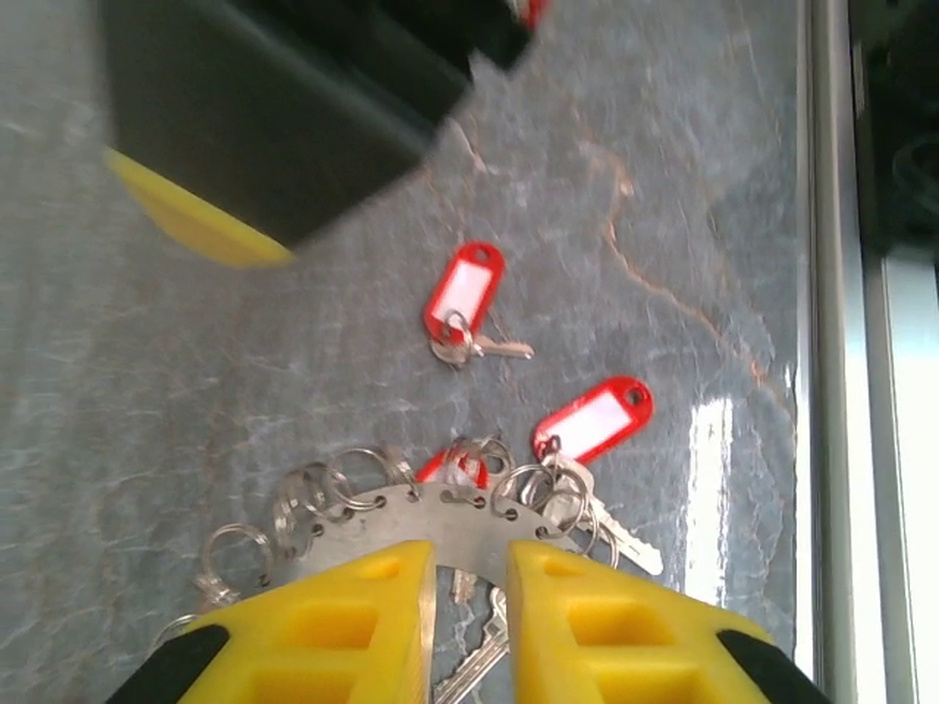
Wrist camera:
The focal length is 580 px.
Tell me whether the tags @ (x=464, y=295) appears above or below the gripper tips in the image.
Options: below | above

above

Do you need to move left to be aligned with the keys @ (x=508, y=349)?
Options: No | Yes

No

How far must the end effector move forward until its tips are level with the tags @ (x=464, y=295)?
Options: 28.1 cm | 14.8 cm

14.8 cm

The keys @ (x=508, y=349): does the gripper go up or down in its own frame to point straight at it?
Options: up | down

down

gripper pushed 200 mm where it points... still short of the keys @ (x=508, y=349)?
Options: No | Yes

No

